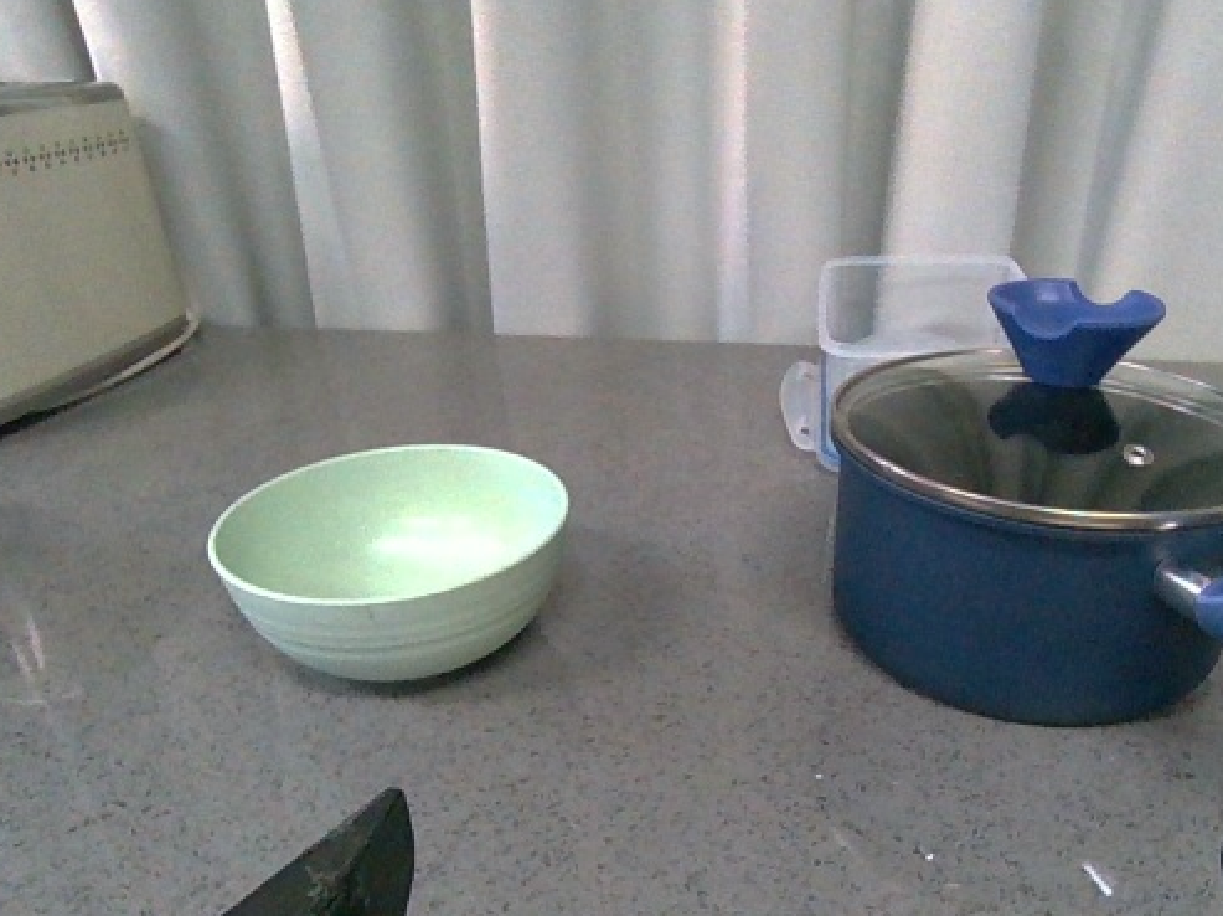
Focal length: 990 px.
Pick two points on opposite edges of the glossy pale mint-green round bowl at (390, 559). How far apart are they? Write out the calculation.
Physical size: about 11.7 cm
Edges: (222, 582), (560, 548)
Size in the image = sqrt((560 - 222)^2 + (582 - 548)^2) = 340 px
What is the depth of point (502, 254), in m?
0.747
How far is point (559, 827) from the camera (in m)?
0.312
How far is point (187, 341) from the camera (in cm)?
76.4
